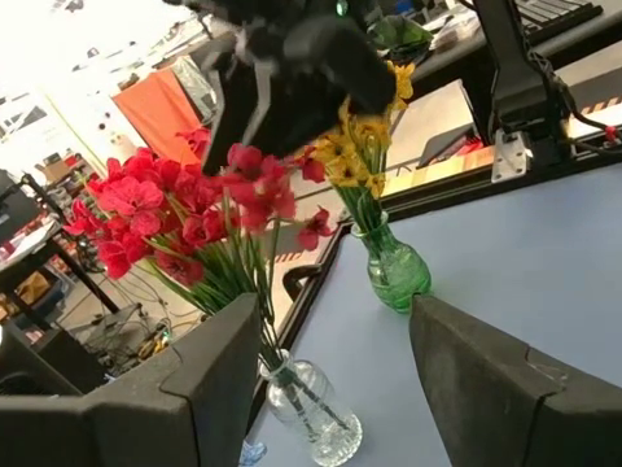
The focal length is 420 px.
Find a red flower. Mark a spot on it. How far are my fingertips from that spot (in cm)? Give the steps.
Where the fingertips would meet: at (336, 311), depth ≈ 11.0 cm
Red flower: at (315, 228), depth ≈ 26.9 cm
Forward = object depth - fingertip depth = 26.9 - 11.0 = 15.9 cm
Right of the fingertips ≈ 0.1 cm
Down from the fingertips ≈ -2.4 cm
Total distance = sqrt(forward^2 + right^2 + down^2) = sqrt(15.9^2 + 0.1^2 + (-2.4)^2) = 16.1 cm
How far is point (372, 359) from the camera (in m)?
0.52
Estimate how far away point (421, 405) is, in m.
0.43
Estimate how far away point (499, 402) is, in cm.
6.7
